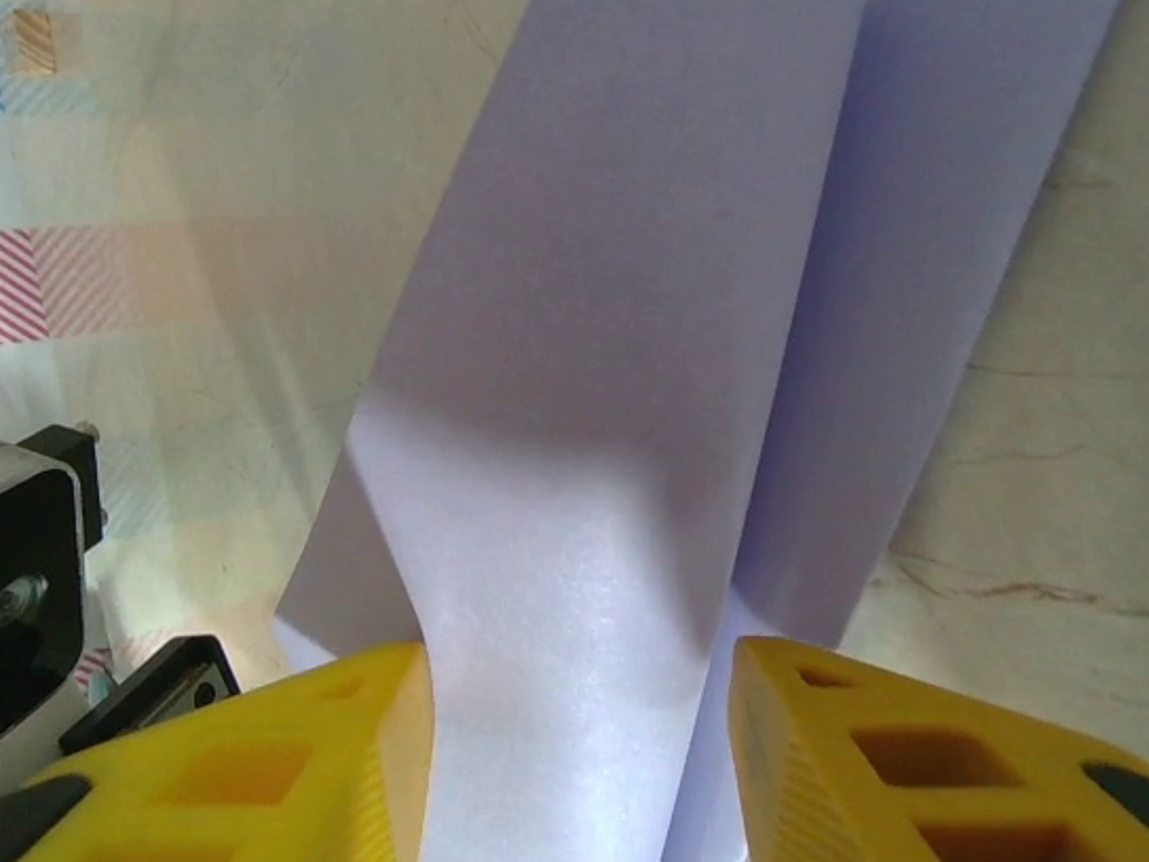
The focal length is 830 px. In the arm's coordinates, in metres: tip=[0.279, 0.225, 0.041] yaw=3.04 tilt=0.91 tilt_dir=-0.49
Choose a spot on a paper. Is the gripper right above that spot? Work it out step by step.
Paper: pixel (554, 448)
Going straight down, the gripper lands at: (578, 685)
Gap right in the image ~ 0.001 m
Gap up in the image ~ 0.027 m
Image right, in the arm's axes = (cos(yaw), sin(yaw)) = (cos(3.04), sin(3.04)) = (-0.995, 0.101)
Image up, in the arm's axes = (-sin(yaw), cos(yaw)) = (-0.101, -0.995)
Move = gap right * image right + gap up * image up = 0.001 * (-0.995, 0.101) + 0.027 * (-0.101, -0.995) = (-0.004, -0.027) m
New position = tip + move = (0.279, 0.225) + (-0.004, -0.027) = (0.275, 0.198) m
Distance to move = sqrt((-0.004)**2 + (-0.027)**2) = 0.027 m
Lined up (within 0.02 m)? 0.027 >= 0.02, so no
